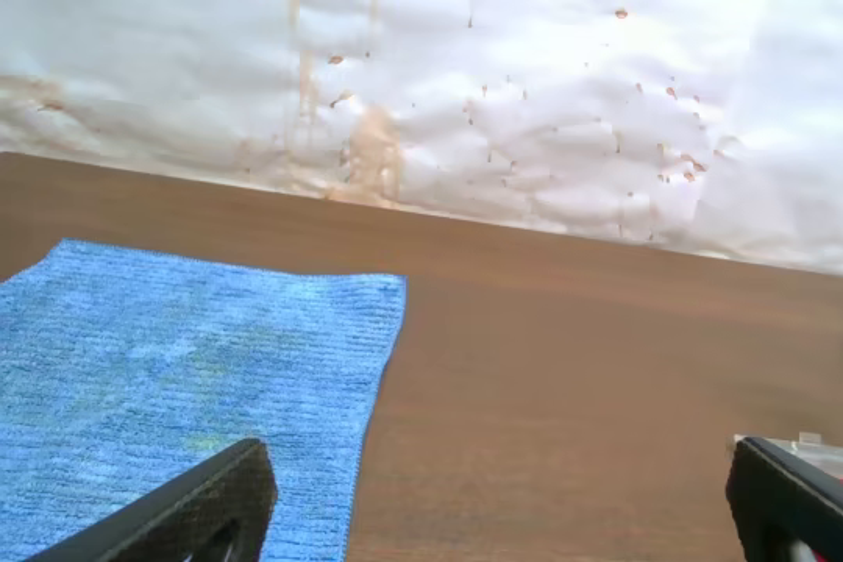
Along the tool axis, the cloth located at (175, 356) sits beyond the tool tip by 19.9 cm.
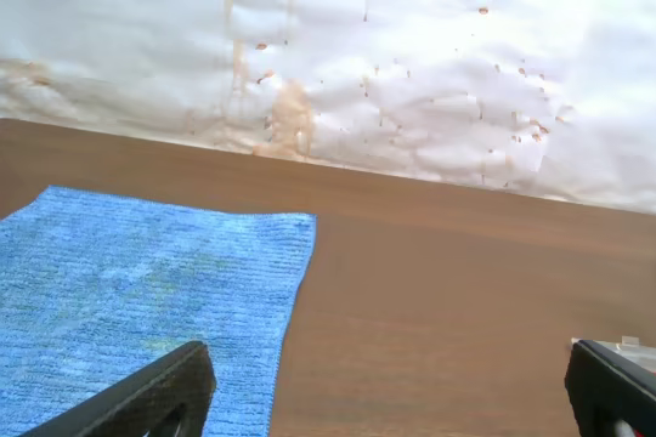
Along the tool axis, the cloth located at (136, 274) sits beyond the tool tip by 20.2 cm.
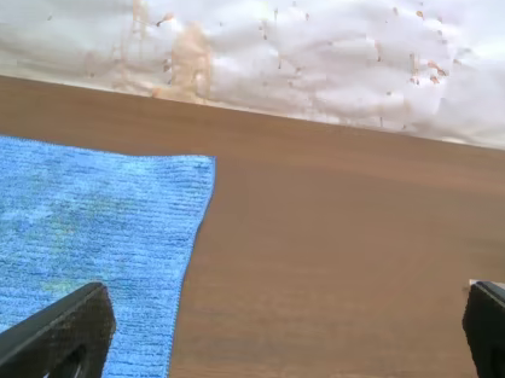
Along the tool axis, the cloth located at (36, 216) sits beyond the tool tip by 20.2 cm.
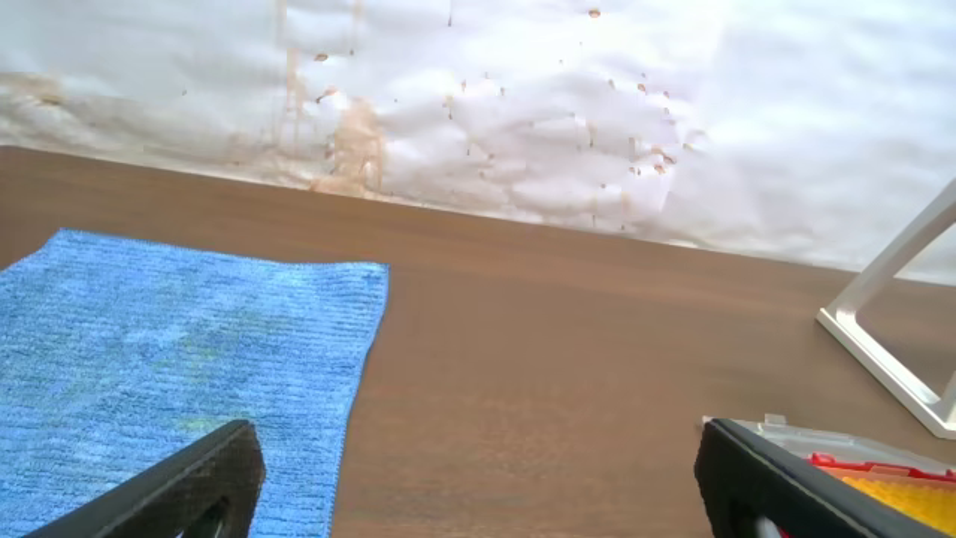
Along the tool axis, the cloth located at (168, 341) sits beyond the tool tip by 19.9 cm.
